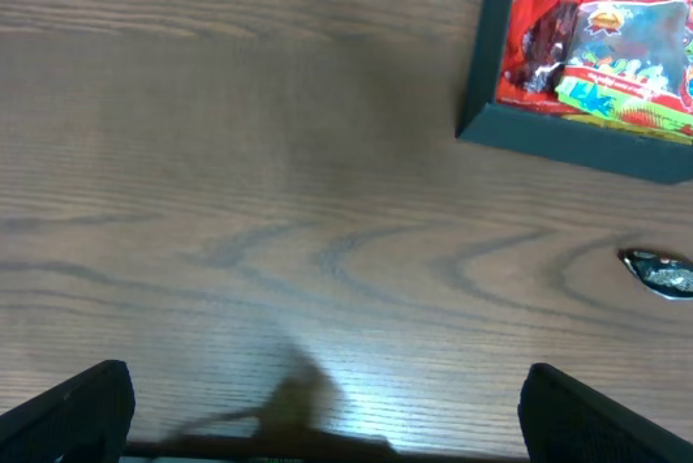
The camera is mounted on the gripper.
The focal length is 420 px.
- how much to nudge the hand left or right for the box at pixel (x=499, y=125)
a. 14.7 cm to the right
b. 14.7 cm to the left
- a.
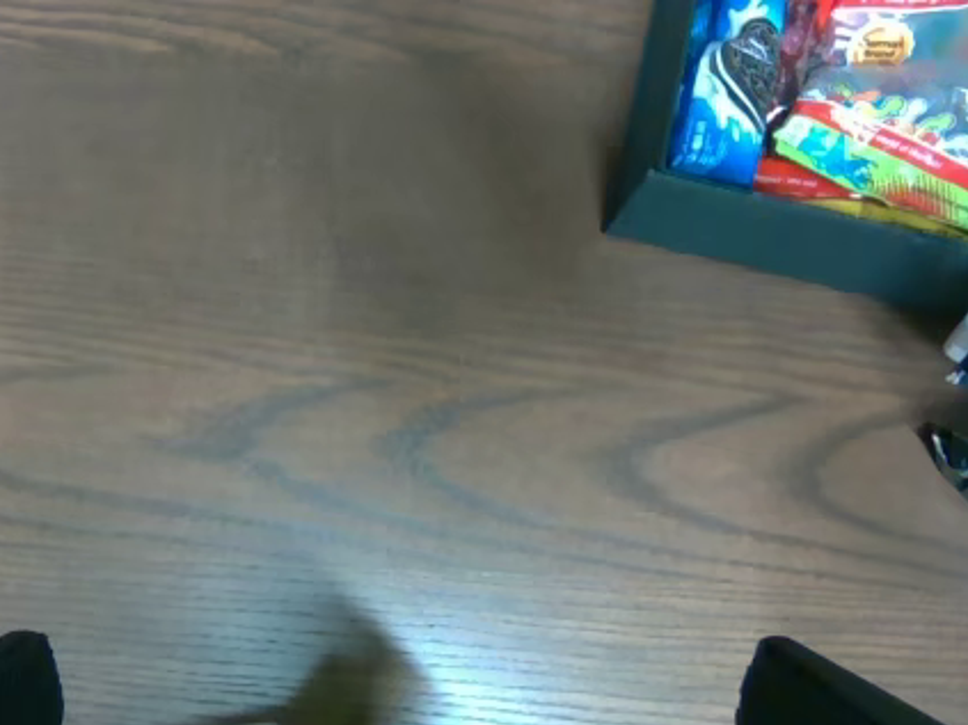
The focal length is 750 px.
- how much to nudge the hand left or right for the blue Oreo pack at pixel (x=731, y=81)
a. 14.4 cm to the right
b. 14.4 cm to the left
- a.
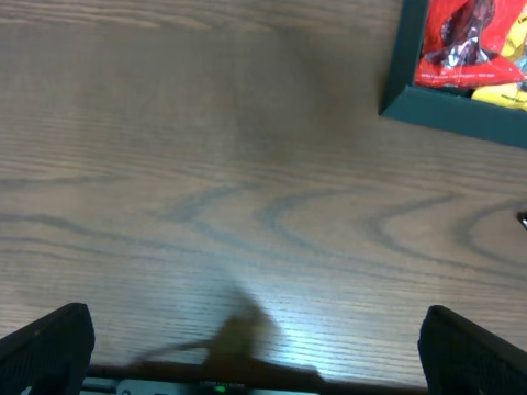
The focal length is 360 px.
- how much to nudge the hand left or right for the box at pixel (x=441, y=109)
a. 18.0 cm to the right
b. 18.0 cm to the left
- a.
